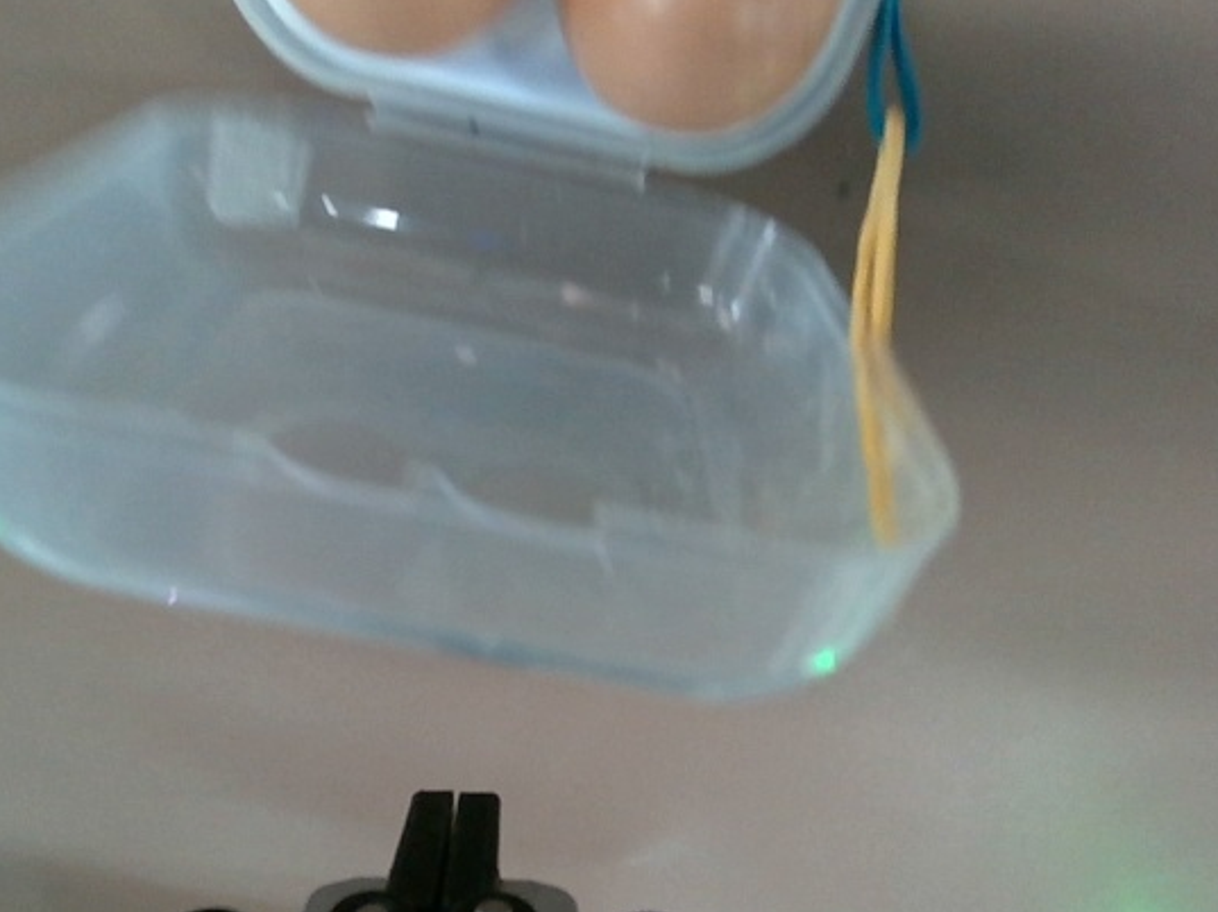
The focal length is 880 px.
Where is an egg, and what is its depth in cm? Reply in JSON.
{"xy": [692, 44], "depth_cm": 12.6}
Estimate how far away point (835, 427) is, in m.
0.20
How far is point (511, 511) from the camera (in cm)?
22.5
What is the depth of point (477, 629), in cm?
23.8
